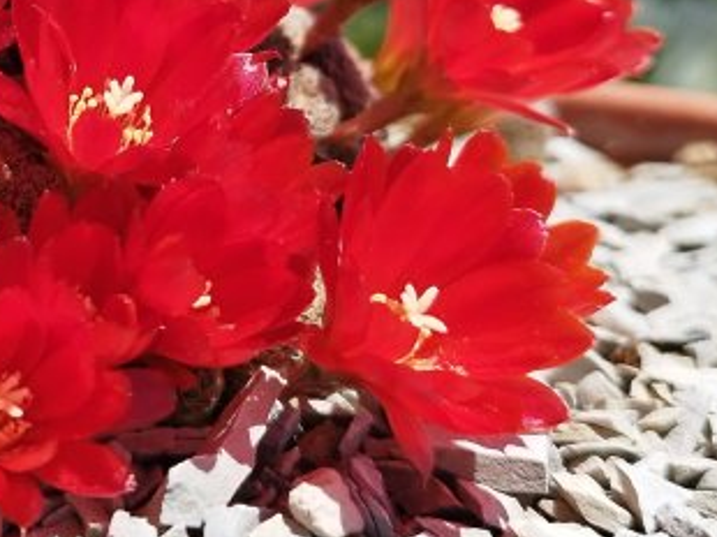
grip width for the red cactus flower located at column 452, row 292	1.4 inches
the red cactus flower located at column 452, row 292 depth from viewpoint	11.5 inches
